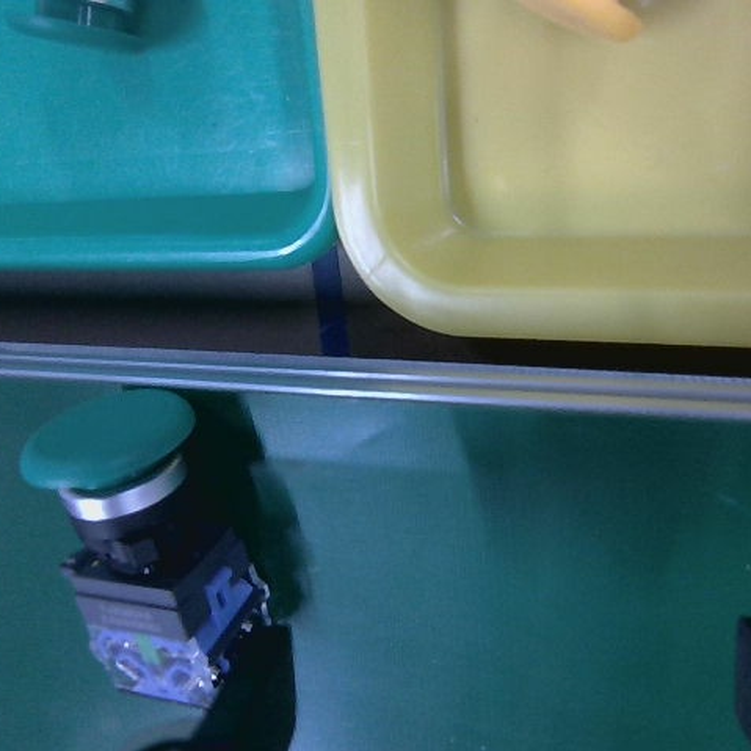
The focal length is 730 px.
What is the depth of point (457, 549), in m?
0.18
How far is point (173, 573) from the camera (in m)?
0.18
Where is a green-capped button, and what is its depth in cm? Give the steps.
Position in the image: (99, 446)
Opposite edges: (20, 469), (192, 416)
Span in pixels = sqrt((192 - 20)**2 + (469 - 416)**2) = 180 px
Physical span ~ 4.5 cm
Distance from the camera = focal length * physical span / span in pixels = 730 * 4.5 / 180 = 18.2 cm
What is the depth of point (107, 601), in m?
0.19
